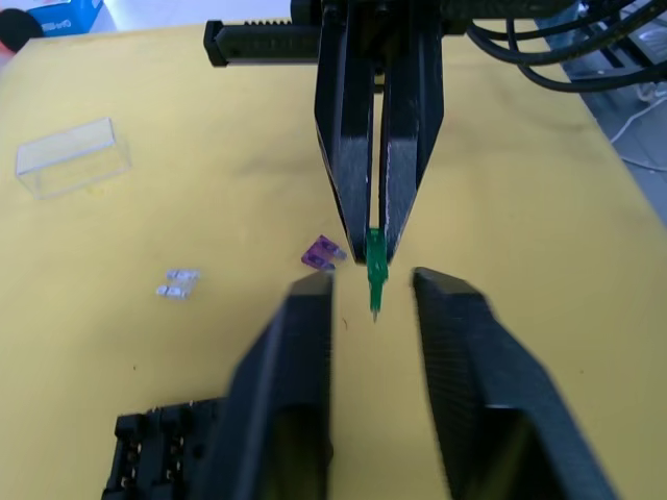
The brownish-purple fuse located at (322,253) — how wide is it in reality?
18 mm

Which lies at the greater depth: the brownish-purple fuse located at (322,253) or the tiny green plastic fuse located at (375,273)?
the brownish-purple fuse

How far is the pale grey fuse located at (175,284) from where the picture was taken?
218 mm

